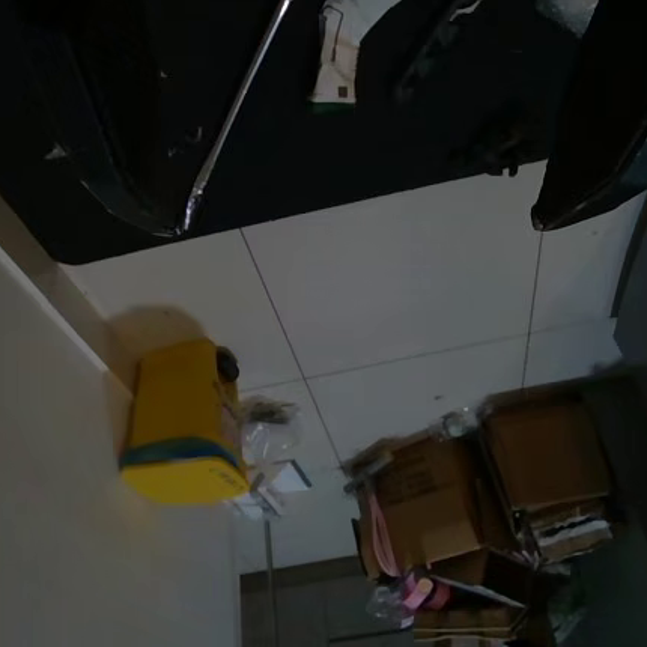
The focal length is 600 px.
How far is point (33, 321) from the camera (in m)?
0.85
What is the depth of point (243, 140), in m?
0.75
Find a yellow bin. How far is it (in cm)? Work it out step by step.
Pixel: (182, 452)
Edges: (171, 346), (187, 503)
Apparent span = sqrt((187 - 171)^2 + (503 - 346)^2) = 158 px
Actual span: about 27.4 cm
Distance = focal length * actual span / apparent span = 600 * 27.4 / 158 = 104.1 cm
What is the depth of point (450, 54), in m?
0.69
